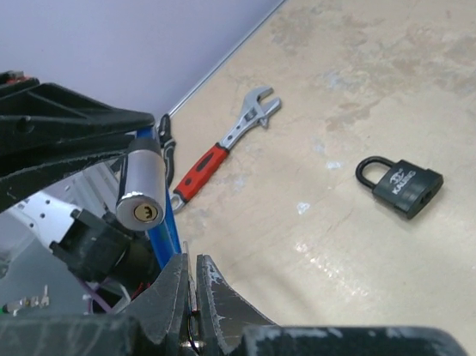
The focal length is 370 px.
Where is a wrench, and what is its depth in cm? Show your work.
Position in the image: (256, 113)
Endpoints: (185, 204), (273, 89)
Size in pixels = √((273 - 185)² + (204 - 89)²) = 145 px
Actual size ≈ 23.5 cm
Depth = focal length × actual size / size in pixels = 370 × 23.5 / 145 = 60.0 cm
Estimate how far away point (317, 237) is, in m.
0.46
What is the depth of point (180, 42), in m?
0.71
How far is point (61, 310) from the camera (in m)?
0.61
